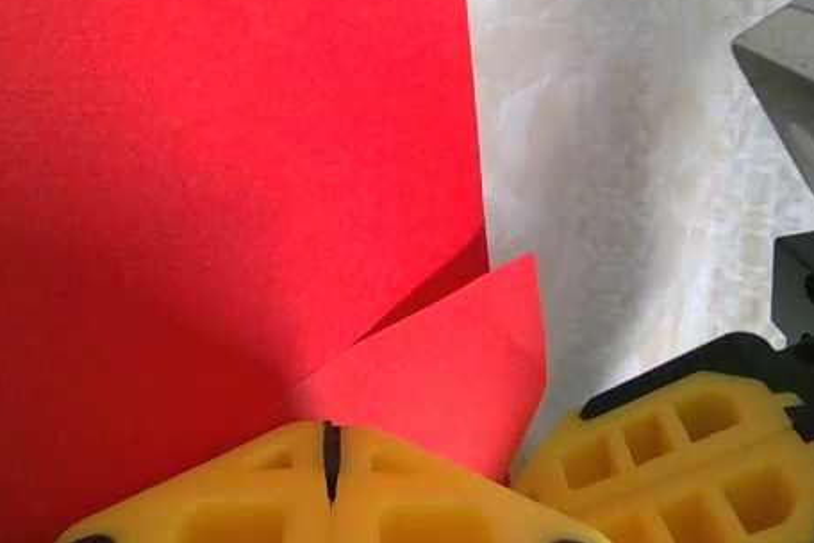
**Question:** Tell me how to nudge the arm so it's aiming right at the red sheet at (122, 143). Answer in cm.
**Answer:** Left 2.2 centimetres, up 4.6 centimetres

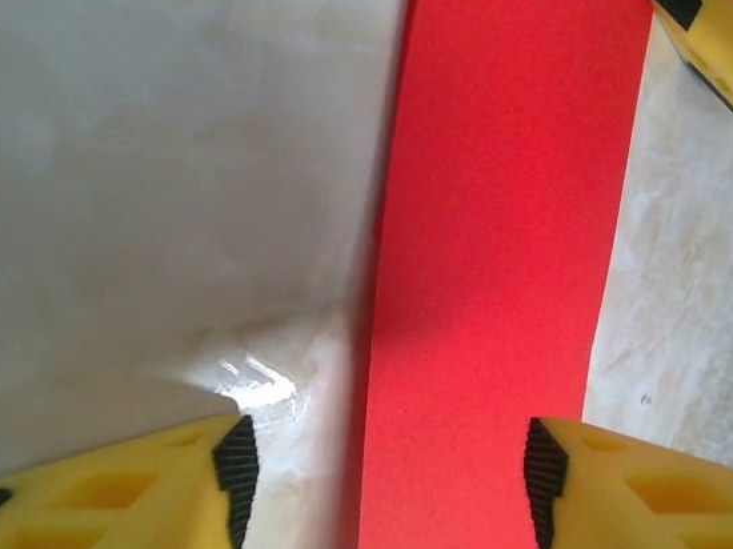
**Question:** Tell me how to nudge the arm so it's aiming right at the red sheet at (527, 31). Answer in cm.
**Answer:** Right 3.0 centimetres, up 6.4 centimetres

